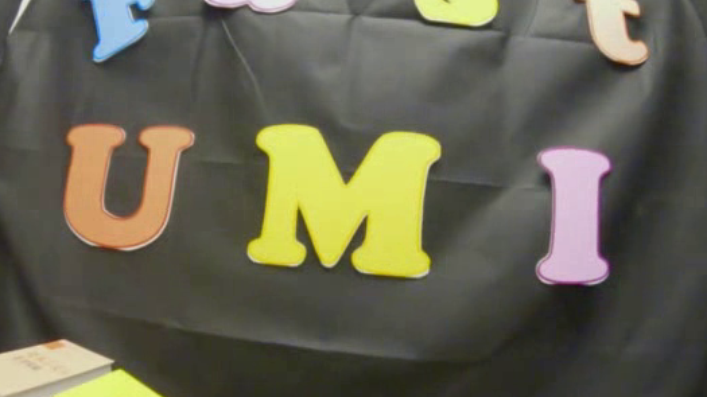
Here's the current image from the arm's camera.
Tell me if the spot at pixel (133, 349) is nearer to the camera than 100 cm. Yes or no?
yes

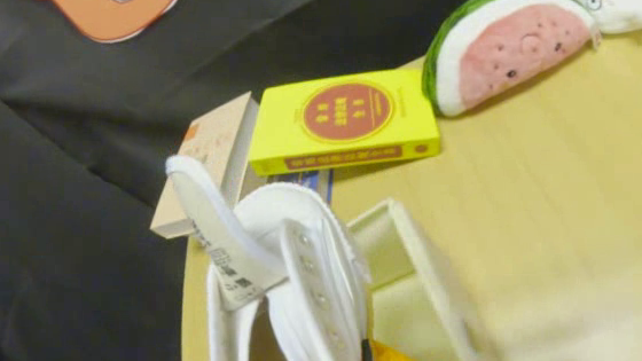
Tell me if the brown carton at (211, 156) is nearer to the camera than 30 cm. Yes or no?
no

